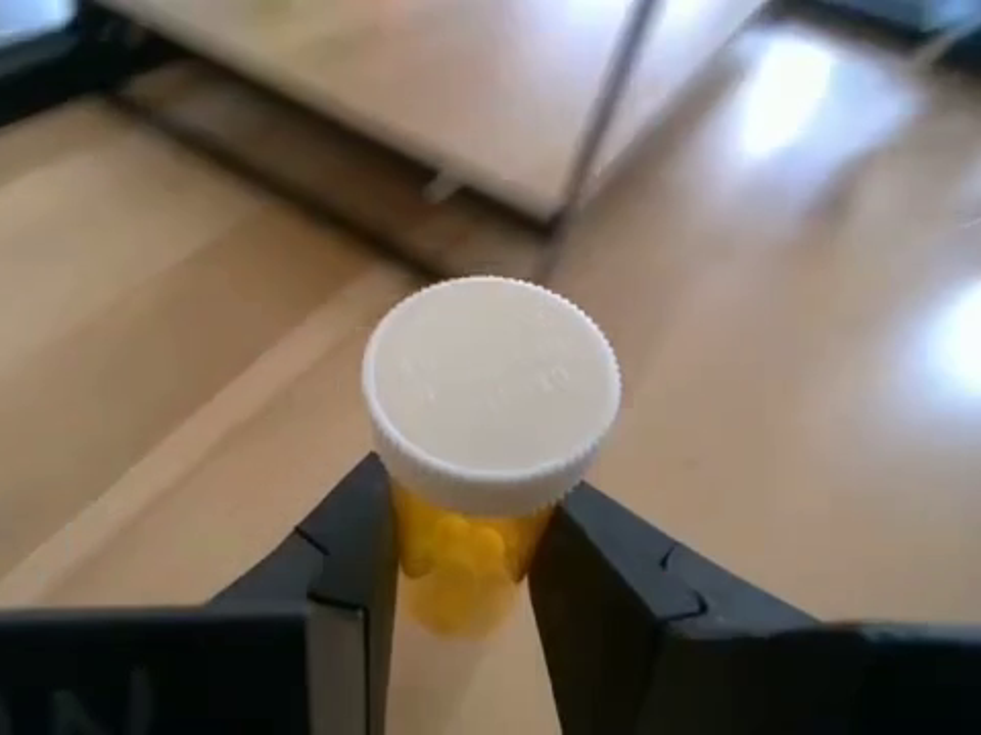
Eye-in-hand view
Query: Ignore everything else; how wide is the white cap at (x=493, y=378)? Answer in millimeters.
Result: 27mm.
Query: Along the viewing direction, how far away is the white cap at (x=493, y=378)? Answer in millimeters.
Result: 71mm.
